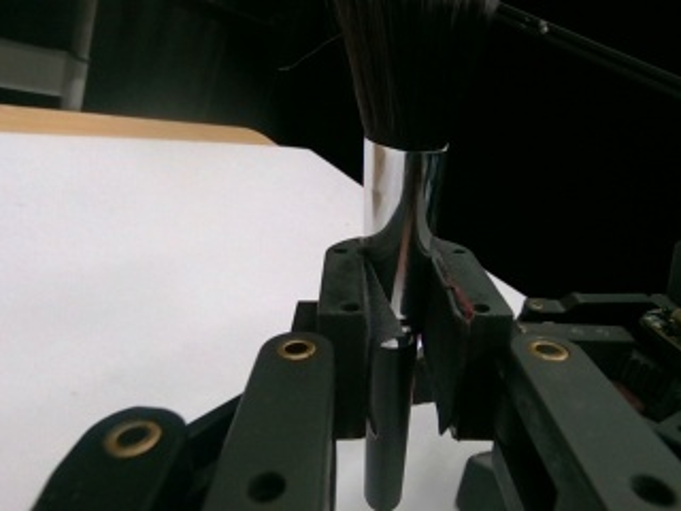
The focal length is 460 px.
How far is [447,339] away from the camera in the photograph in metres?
0.083

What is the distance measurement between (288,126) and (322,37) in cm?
30.4

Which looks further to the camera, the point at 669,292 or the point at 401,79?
the point at 669,292

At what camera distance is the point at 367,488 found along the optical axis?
0.116m

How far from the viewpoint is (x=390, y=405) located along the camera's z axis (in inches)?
3.69

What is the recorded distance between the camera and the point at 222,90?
1.428 metres

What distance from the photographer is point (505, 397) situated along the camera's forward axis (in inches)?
2.90

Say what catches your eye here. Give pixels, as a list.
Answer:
- ferrule (399, 309)

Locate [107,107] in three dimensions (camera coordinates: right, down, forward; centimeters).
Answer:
(-84.1, -53.4, 167.9)

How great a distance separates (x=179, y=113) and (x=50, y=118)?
1.195 meters

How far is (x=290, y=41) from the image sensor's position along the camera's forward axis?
143.6cm

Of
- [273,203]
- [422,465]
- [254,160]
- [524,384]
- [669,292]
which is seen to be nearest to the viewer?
[524,384]

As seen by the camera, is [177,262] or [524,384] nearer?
[524,384]

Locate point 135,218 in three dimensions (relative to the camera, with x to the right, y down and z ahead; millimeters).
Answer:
(-142, -26, 321)

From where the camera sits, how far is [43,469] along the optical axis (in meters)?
0.165

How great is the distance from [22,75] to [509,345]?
1.830 metres

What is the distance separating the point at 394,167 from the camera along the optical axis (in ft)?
0.270

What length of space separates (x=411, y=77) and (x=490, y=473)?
0.108m
